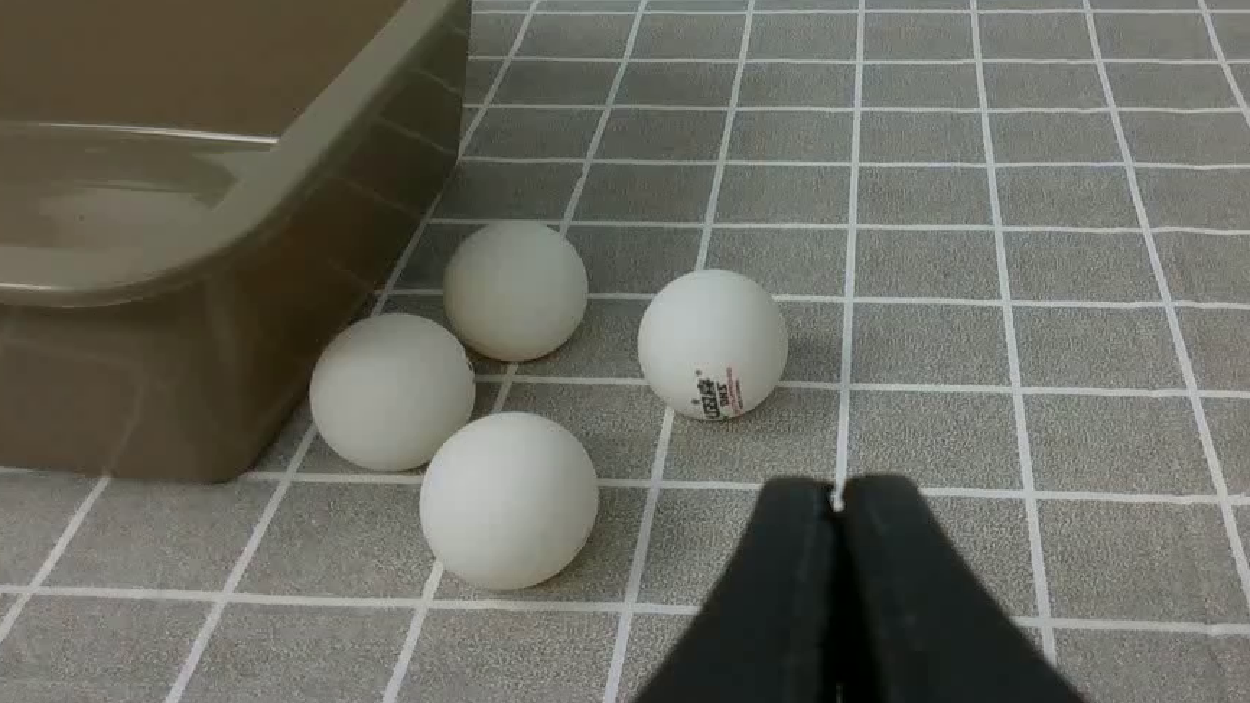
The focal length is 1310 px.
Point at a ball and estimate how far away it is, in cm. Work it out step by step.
Pixel: (507, 488)
Edge pixels: (419, 501), (596, 501)
Span in pixels = 596 - 419 = 177 px
Physical span ~ 3.9 cm
Depth = focal length * physical span / span in pixels = 1310 * 3.9 / 177 = 28.9 cm
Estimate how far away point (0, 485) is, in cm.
34.2
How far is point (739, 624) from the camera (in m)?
0.09
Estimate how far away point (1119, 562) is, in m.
0.31
